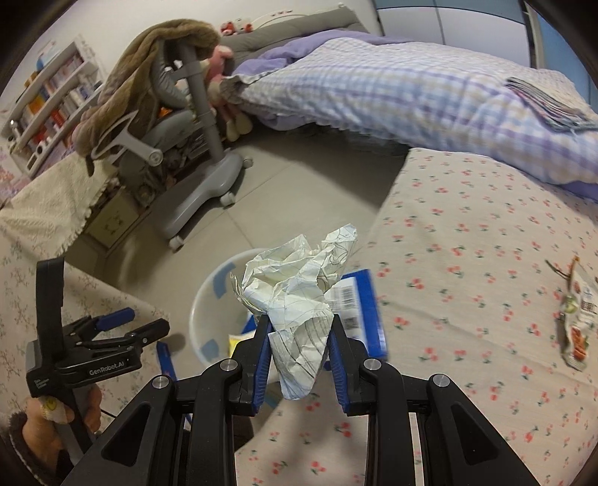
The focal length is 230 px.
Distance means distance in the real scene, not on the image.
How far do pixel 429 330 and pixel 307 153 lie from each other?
1.045m

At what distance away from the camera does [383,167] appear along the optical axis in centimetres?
81.0

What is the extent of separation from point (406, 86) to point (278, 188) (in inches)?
26.02

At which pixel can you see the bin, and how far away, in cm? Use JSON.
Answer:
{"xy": [209, 299], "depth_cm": 32.4}

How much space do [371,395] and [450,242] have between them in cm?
22.4

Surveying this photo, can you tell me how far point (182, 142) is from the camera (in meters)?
1.342

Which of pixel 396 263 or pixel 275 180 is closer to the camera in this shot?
pixel 396 263

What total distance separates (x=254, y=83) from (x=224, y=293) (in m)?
1.101

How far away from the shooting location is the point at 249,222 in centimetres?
86.7

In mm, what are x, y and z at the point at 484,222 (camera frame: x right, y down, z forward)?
(228, -50, 215)

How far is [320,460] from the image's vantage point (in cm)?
14.7

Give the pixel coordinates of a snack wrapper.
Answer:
(578, 329)

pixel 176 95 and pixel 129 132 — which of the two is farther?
pixel 176 95

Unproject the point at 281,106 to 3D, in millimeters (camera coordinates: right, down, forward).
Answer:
(-80, -657, 804)

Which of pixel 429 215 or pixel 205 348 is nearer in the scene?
pixel 429 215

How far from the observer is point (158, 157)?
67.4 centimetres

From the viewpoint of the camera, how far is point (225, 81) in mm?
945

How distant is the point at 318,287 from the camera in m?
0.109

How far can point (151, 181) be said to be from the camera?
125.7 cm
